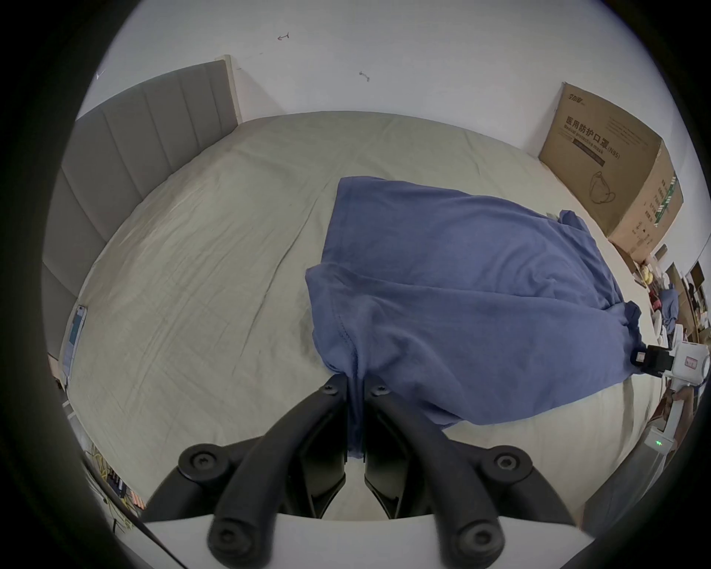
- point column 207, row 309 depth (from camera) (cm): 19
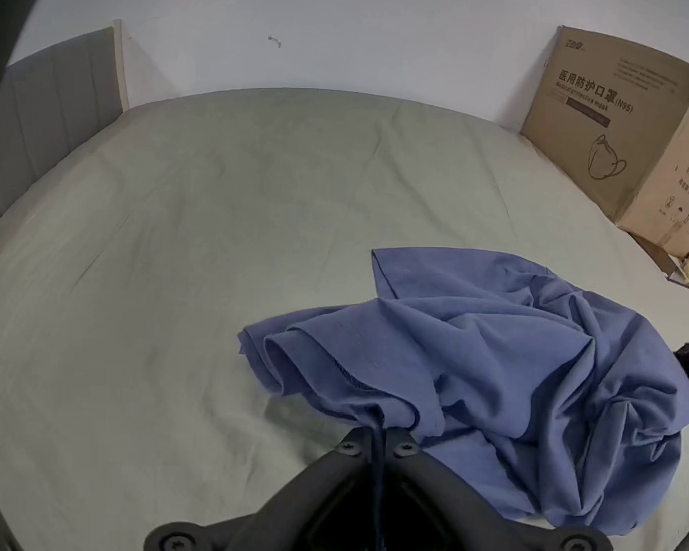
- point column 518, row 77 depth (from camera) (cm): 74
